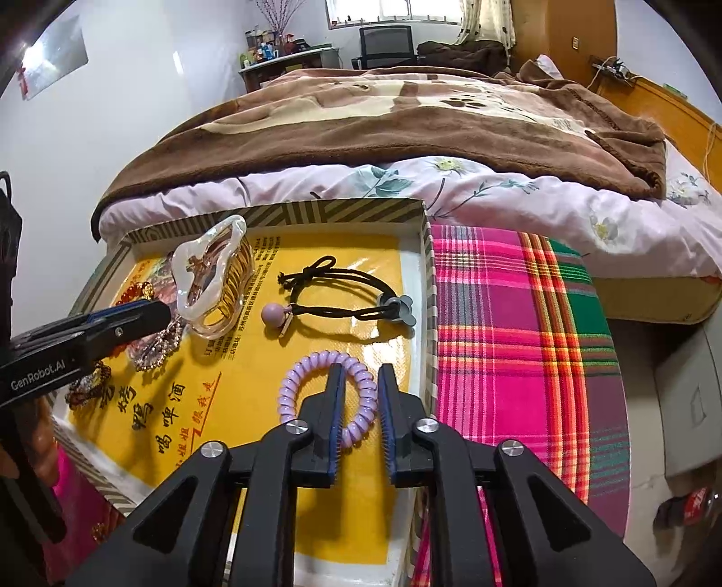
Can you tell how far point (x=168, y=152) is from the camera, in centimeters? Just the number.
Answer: 52.5
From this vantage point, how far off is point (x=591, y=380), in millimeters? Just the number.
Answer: 120
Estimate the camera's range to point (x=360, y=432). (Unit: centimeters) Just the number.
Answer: 12.2
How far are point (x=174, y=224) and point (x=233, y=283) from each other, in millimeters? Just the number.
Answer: 131
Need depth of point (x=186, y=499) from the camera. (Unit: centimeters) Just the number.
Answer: 4.9
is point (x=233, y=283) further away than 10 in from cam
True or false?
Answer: false
